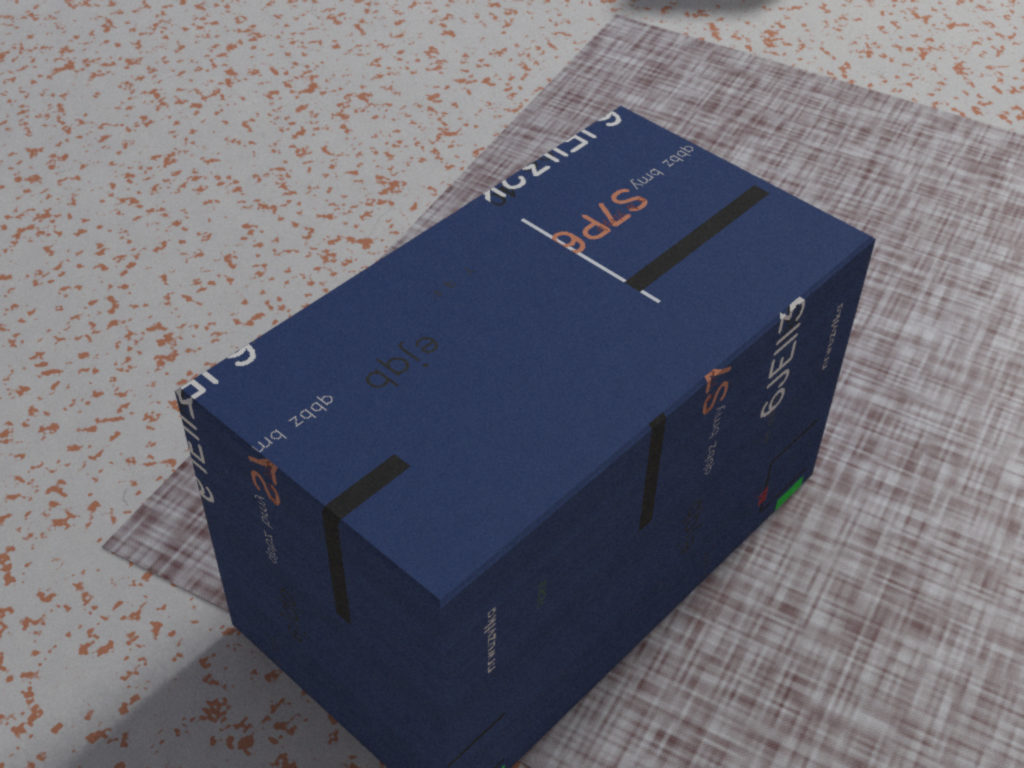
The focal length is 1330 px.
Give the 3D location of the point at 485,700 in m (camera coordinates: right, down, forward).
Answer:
(-0.005, 0.056, 0.234)

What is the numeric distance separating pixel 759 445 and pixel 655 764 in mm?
68

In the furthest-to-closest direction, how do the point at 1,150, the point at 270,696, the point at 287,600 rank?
the point at 1,150 > the point at 270,696 > the point at 287,600

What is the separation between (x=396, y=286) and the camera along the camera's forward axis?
25.1cm

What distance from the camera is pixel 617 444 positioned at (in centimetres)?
22.4

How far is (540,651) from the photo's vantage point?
242mm

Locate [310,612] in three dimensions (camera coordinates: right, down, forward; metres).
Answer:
(-0.037, 0.042, 0.244)

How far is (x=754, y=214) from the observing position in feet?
0.877

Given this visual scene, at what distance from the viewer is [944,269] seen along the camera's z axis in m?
0.369

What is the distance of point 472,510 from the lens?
21.4 centimetres

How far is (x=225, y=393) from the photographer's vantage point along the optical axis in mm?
231

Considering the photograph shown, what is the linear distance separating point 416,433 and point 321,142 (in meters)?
0.204

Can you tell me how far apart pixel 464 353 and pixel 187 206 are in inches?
6.90

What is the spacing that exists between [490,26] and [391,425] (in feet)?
0.862

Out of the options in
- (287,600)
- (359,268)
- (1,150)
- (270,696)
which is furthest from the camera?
(1,150)

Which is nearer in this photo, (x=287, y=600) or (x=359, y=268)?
(x=287, y=600)

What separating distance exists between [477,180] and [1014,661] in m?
0.201

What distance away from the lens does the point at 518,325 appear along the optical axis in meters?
0.244

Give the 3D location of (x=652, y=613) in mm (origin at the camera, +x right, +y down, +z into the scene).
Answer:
(29, 48, 279)

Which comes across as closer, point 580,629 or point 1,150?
point 580,629

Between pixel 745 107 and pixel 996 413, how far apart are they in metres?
0.140

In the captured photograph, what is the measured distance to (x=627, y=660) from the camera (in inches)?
11.04

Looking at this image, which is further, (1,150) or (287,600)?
(1,150)
